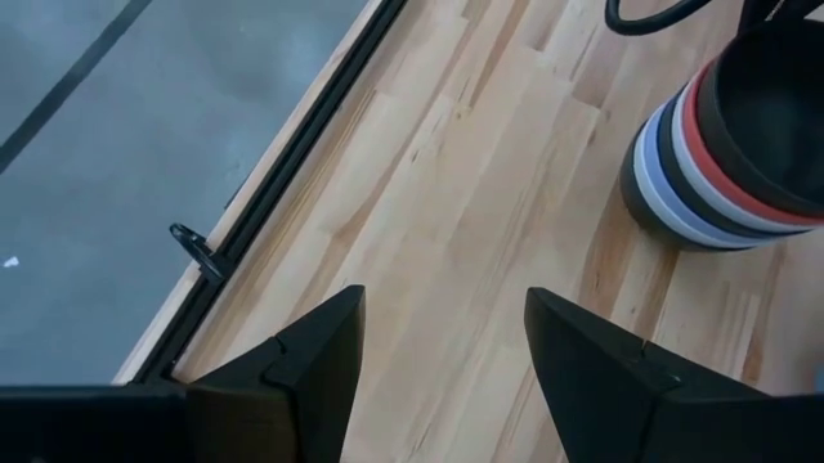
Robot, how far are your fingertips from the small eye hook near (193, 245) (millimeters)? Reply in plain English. Straight-line range from the fingertips to the small eye hook near (193, 245): 367 mm.
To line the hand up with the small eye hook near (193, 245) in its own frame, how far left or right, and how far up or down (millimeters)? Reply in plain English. To center the small eye hook near (193, 245) on the tool axis, the gripper moves 224 mm to the left and 90 mm down.
